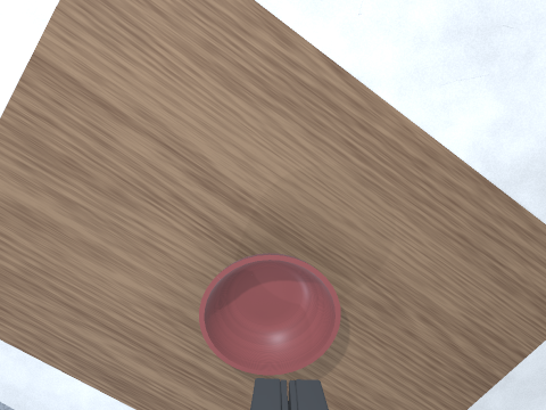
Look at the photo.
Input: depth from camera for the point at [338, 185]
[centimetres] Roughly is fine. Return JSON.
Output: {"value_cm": 26}
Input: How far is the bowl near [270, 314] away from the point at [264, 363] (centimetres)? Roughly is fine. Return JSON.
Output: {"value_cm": 3}
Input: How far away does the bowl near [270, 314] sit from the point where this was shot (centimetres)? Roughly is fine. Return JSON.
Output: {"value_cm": 28}
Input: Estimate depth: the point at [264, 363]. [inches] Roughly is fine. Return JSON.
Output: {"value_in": 11}
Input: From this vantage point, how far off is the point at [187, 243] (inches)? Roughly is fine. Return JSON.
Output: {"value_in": 10}
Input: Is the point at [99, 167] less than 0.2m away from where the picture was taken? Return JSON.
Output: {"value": false}
